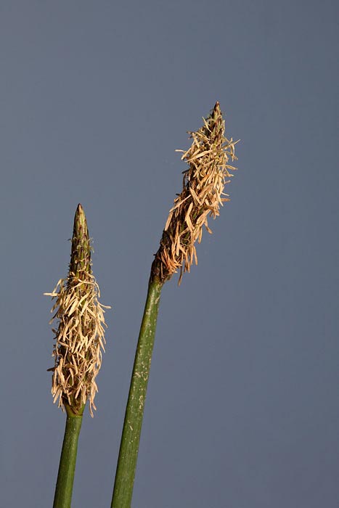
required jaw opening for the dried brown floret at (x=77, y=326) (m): 0.007
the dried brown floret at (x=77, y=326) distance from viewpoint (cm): 14.4
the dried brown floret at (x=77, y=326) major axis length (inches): 1.1
